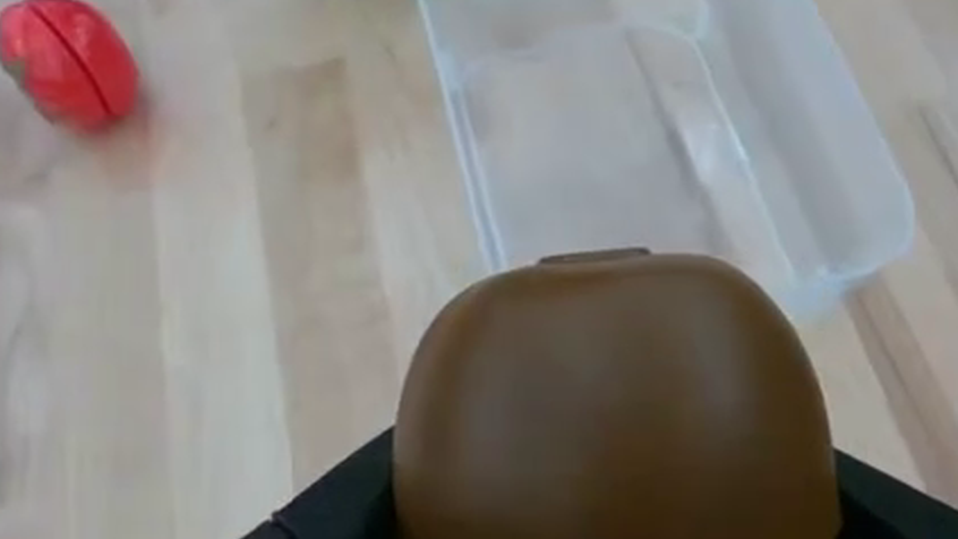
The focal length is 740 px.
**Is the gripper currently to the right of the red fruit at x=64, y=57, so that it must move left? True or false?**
True

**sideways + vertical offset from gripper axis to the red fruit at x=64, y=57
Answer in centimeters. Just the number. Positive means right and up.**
[-21.3, 6.5]

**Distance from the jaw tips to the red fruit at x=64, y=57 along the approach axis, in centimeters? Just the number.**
22.7

